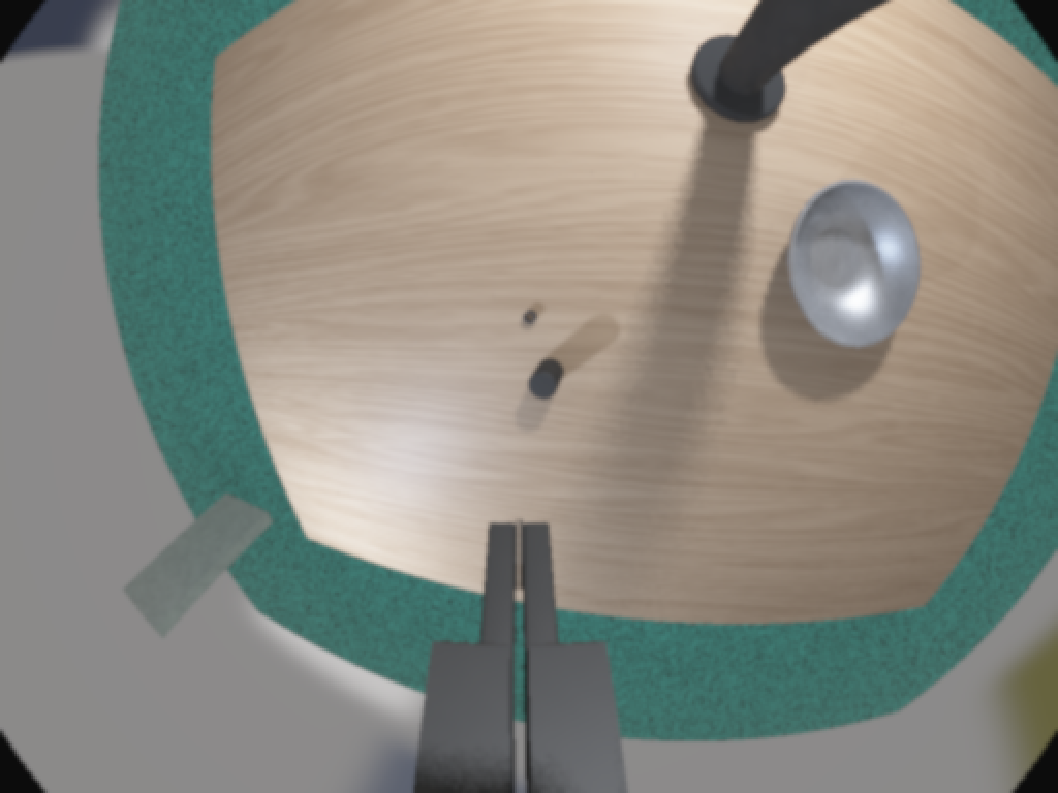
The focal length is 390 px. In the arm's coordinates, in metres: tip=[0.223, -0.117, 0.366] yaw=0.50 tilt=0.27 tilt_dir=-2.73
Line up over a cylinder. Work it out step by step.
Cylinder: pixel (546, 378)
Spot straight below the gripper: (597, 322)
Error right in the image ≈ -0.042 m
Error up in the image ≈ -0.049 m
Image right, in the arm's axes = (cos(yaw), sin(yaw)) = (cos(0.50), sin(0.50)) = (0.878, 0.479)
Image up, in the arm's axes = (-sin(yaw), cos(yaw)) = (-0.479, 0.878)
Move = error right × image right + error up × image up = -0.042 × (0.878, 0.479) + (-0.049) × (-0.479, 0.878) = (-0.013, -0.063) m
Target = tip + move = (0.223, -0.117) + (-0.013, -0.063) = (0.210, -0.180) m
Length of the move = √((-0.013)² + (-0.063)²) = 0.064 m
Lined up before moving (within 0.02 m)? 0.064 ≥ 0.02, so no
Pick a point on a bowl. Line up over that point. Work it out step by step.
Bowl: pixel (854, 263)
Spot straight below the gripper: (597, 322)
Error right in the image ≈ 0.263 m
Error up in the image ≈ 0.104 m
Image right, in the arm's axes = (cos(yaw), sin(yaw)) = (cos(0.50), sin(0.50)) = (0.878, 0.479)
Image up, in the arm's axes = (-sin(yaw), cos(yaw)) = (-0.479, 0.878)
Move = error right × image right + error up × image up = 0.263 × (0.878, 0.479) + 0.104 × (-0.479, 0.878) = (0.181, 0.217) m
Target = tip + move = (0.223, -0.117) + (0.181, 0.217) = (0.404, 0.100) m
Length of the move = √(0.181² + 0.217²) = 0.283 m
Lined up before moving (within 0.02 m)? 0.283 ≥ 0.02, so no
